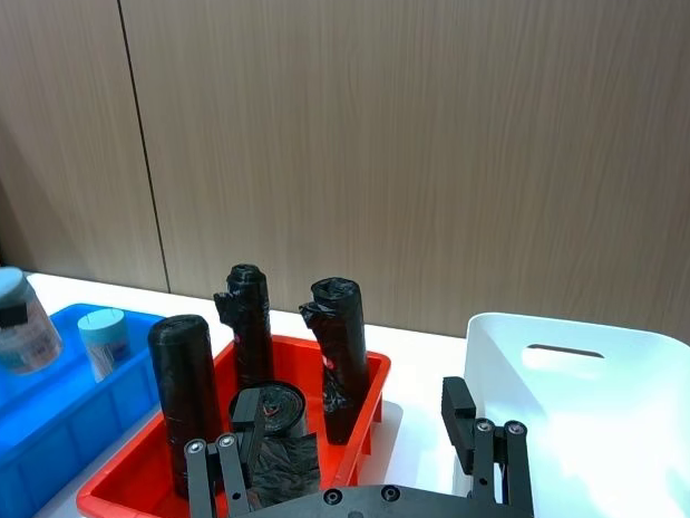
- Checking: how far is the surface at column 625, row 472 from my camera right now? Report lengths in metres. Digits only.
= 0.40
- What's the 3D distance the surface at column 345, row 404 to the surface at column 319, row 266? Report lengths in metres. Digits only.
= 0.27
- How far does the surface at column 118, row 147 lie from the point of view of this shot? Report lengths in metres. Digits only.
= 0.68
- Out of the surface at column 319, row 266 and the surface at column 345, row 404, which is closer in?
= surface at column 345, row 404
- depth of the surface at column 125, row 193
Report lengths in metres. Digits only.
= 0.71
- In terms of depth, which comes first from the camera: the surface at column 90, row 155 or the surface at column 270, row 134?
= surface at column 270, row 134
